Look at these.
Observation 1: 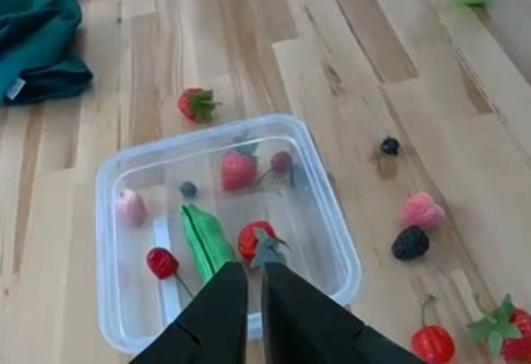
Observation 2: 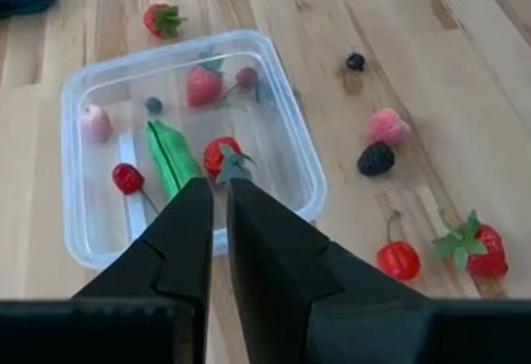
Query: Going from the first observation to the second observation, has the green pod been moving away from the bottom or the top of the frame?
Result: The bottom.
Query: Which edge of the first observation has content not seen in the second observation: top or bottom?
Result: Top.
